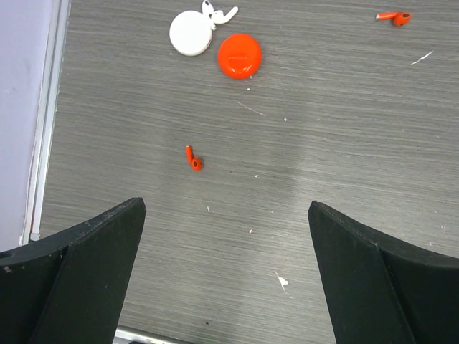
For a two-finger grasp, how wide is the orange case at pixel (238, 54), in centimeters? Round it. Probably around 5cm.
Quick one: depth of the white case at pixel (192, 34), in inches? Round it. Around 12in.
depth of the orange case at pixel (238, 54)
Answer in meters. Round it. About 0.31m from the camera.
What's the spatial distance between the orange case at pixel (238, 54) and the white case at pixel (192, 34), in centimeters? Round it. About 6cm.
